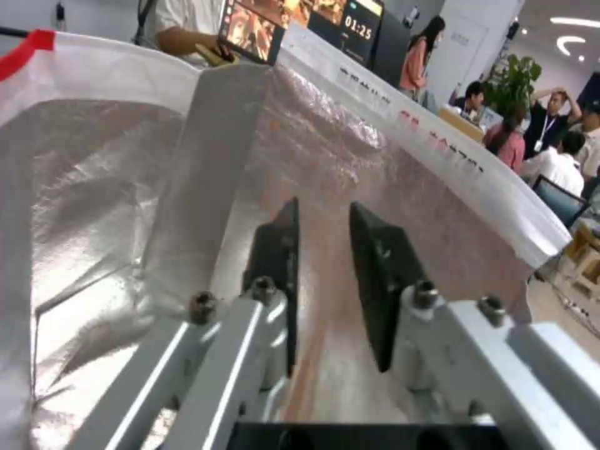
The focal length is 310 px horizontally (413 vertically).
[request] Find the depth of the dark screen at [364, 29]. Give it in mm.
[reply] About 1281 millimetres
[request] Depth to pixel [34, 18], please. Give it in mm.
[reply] About 2123 millimetres
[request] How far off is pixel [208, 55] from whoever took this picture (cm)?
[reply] About 142.2 centimetres
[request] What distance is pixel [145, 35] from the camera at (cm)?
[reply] About 163.7 centimetres
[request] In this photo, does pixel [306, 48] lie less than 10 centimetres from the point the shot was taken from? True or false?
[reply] False
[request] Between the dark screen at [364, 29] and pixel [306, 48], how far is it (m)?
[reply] About 1.180 metres
